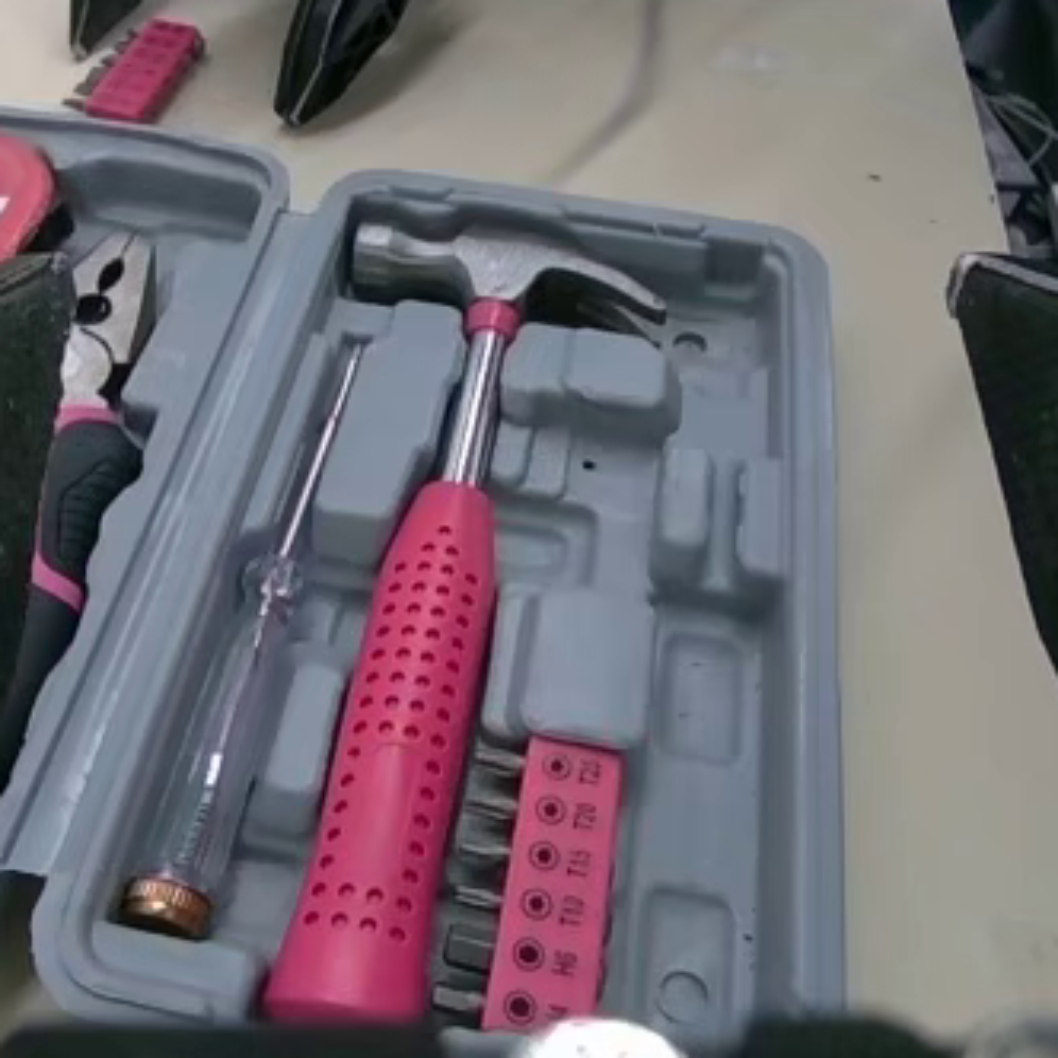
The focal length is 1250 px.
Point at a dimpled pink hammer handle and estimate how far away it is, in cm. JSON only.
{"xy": [355, 954], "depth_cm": 18.1}
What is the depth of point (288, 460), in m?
0.255
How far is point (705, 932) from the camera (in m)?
0.195
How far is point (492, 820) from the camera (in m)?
0.205
